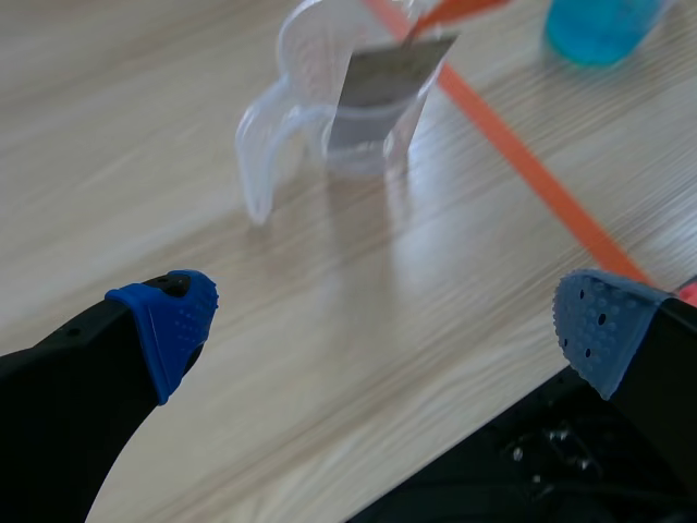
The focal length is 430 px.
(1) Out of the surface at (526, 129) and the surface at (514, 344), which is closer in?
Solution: The surface at (514, 344).
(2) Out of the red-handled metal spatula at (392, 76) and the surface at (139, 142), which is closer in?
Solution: The red-handled metal spatula at (392, 76).
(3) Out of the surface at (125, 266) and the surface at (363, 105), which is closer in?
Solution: The surface at (363, 105).
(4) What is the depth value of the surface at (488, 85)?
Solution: 334 mm.
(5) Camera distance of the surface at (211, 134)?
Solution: 320 mm.
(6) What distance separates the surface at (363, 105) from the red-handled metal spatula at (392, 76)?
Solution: 24 mm.
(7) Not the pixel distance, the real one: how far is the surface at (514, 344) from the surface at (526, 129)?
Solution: 165 mm.
